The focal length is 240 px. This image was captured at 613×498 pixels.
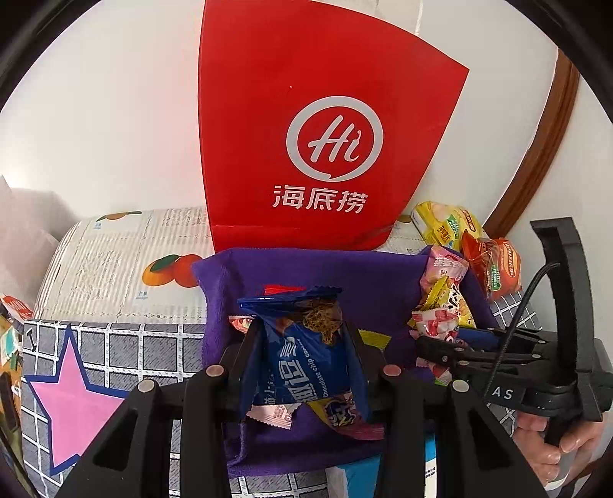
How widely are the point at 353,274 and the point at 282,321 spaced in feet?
0.567

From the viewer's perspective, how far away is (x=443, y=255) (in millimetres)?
258

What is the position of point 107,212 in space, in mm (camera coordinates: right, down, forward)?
(-317, -88, 279)

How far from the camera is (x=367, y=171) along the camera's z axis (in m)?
0.204

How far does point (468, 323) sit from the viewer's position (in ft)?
0.655

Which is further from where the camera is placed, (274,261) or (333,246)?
(333,246)

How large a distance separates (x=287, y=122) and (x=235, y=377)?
0.172 meters

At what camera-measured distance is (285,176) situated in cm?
20.1

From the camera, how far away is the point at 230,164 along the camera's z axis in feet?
0.597

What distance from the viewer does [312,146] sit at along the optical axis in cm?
17.8

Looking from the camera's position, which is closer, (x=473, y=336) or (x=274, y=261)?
(x=473, y=336)

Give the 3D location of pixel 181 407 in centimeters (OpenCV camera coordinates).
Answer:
(-4.0, 4.7, 6.1)

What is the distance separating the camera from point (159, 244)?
0.880ft

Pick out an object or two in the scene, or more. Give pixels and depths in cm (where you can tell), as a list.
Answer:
- purple cloth [307,268]: 25.1 cm
- pink star [73,402]
- blue chocolate chip cookie packet [303,356]: 9.8 cm
- red paper bag [318,126]: 16.3 cm

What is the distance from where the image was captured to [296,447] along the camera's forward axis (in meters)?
0.149

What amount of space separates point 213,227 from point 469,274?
1.127 feet

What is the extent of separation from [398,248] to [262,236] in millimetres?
213

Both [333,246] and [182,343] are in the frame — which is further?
[333,246]
